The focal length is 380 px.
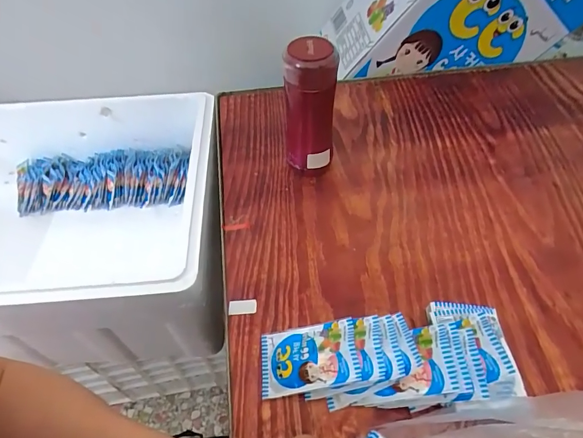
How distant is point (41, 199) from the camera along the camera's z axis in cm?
78.2

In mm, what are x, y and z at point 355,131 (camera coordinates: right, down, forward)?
(107, -146, 639)

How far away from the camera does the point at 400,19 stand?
2.176 feet

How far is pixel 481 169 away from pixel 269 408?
450mm

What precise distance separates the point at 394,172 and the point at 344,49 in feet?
1.150

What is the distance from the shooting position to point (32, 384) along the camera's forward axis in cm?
31.8

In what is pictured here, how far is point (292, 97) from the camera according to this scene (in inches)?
19.54

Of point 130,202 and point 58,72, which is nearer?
point 130,202

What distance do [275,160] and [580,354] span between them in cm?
45.4

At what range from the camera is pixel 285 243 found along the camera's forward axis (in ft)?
1.664

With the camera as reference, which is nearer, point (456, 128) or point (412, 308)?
point (412, 308)

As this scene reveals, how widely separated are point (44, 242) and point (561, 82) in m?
1.086

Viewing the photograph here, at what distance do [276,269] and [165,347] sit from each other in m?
0.238

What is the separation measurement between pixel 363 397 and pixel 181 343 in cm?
30.6

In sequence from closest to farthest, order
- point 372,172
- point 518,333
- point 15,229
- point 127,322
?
point 518,333 → point 127,322 → point 372,172 → point 15,229

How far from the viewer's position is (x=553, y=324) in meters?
0.427

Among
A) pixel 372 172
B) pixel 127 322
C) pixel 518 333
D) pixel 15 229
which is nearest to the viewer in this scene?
pixel 518 333

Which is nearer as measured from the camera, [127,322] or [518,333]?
[518,333]

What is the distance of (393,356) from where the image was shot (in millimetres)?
366

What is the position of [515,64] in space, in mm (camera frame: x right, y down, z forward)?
(443, -305, 753)

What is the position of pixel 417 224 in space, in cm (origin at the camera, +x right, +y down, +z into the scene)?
(17.1, 0.7, 51.9)

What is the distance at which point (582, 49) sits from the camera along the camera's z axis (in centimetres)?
86.0

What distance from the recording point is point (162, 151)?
0.763 metres
